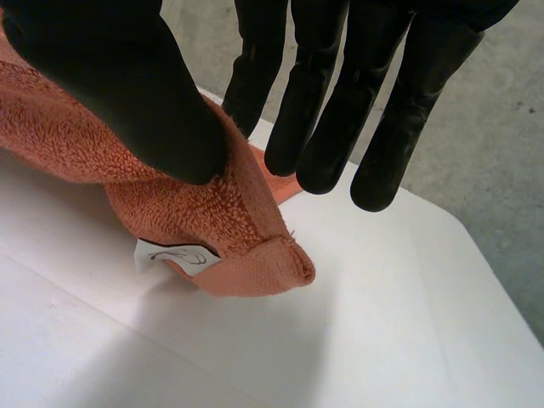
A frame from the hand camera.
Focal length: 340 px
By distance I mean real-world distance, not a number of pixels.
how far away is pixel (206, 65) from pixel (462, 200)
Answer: 55.0 cm
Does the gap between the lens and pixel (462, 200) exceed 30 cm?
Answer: yes
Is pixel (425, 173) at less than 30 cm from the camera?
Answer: no
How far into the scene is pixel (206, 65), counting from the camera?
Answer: 65.3 cm
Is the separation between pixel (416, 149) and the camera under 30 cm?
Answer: no
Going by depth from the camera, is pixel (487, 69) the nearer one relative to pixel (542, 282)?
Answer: yes
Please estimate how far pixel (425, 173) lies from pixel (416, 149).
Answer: 5.0 cm
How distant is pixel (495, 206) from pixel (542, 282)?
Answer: 18.2 cm
